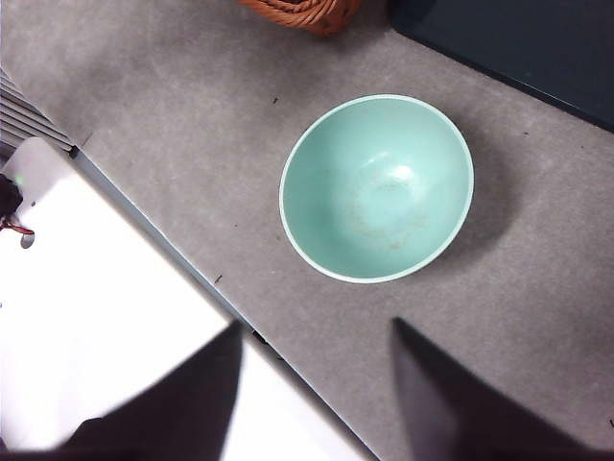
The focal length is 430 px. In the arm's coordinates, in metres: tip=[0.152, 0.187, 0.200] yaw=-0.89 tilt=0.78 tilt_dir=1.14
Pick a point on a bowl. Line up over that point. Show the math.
Bowl: pixel (376, 186)
Where the gripper would land: (424, 355)
Error right in the image ≈ -0.025 m
Error up in the image ≈ 0.118 m
Image right, in the arm's axes = (cos(yaw), sin(yaw)) = (cos(-0.89), sin(-0.89)) = (0.629, -0.777)
Image up, in the arm's axes = (-sin(yaw), cos(yaw)) = (0.777, 0.629)
Move = error right · image right + error up · image up = -0.025 · (0.629, -0.777) + 0.118 · (0.777, 0.629) = (0.076, 0.094) m
New position = tip + move = (0.152, 0.187) + (0.076, 0.094) = (0.228, 0.281) m
Length of the move = √(0.076² + 0.094²) = 0.121 m
Lined up to begin with (within 0.02 m)? 0.121 ≥ 0.02, so no
